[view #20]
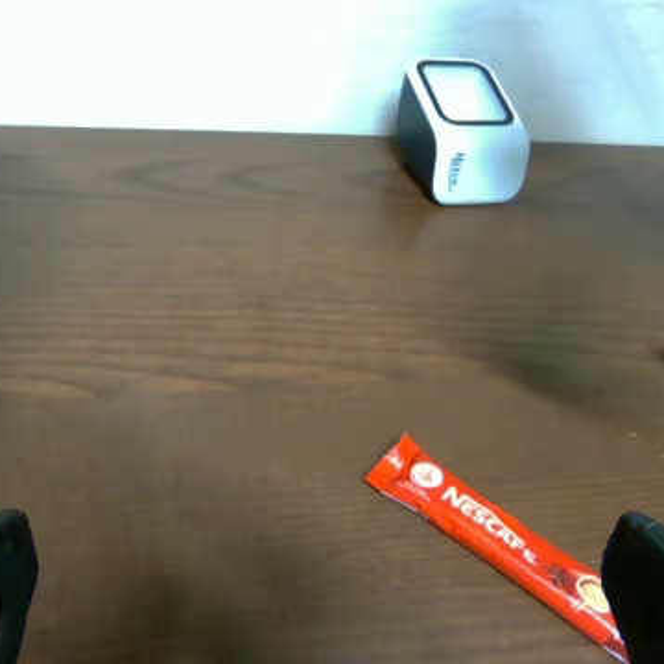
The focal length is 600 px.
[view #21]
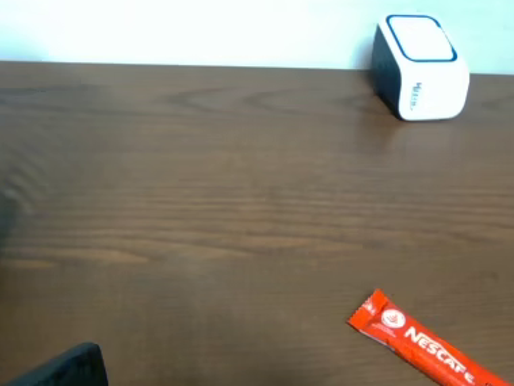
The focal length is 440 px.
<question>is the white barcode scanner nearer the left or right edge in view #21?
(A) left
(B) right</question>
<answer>(B) right</answer>
